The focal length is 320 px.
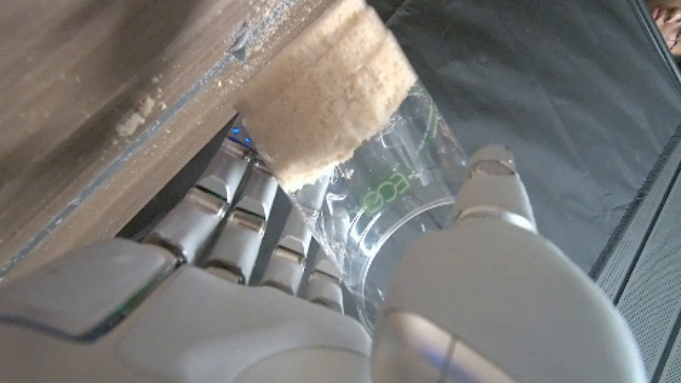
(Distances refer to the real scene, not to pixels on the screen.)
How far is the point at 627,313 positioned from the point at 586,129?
3.519 ft

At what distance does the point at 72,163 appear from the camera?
0.15 m

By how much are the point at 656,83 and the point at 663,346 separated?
974 mm

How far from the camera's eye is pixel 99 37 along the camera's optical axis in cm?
10.0

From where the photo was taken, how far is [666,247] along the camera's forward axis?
5.318 ft

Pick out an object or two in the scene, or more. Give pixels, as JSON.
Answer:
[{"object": "brown sugar", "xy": [323, 102]}]

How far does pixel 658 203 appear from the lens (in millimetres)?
1812

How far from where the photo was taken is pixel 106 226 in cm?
33.4

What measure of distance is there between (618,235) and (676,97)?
44.3 centimetres

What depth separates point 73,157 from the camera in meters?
0.15

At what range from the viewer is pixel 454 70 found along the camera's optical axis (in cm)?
71.4

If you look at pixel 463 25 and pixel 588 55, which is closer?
pixel 463 25

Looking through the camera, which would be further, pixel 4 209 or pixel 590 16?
pixel 590 16

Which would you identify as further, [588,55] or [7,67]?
[588,55]

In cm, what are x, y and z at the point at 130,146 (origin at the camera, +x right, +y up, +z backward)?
(-14.2, 2.8, -20.5)

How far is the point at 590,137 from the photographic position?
0.89 metres

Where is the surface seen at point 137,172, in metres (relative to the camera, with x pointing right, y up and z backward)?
(-0.182, 0.016, -0.271)

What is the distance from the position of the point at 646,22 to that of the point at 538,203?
616 millimetres
